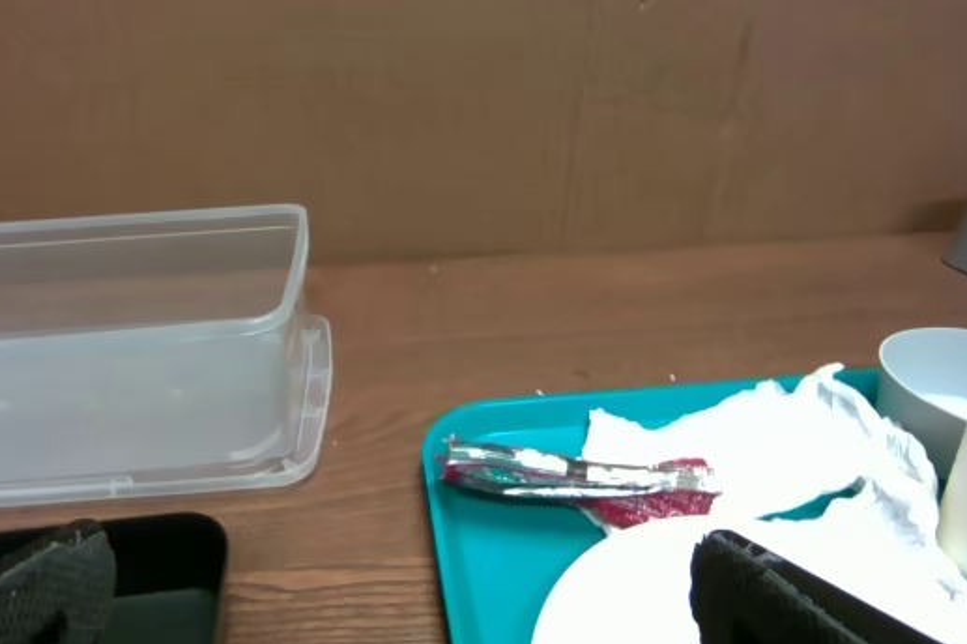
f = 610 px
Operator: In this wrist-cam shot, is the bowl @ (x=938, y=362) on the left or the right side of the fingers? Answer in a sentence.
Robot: It's right for the bowl.
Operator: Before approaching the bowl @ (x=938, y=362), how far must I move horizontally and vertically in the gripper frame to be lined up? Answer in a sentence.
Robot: You'd move 32.2 centimeters to the right and 10.1 centimeters down.
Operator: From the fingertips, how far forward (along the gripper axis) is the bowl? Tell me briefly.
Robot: About 25.1 centimeters, forward only.
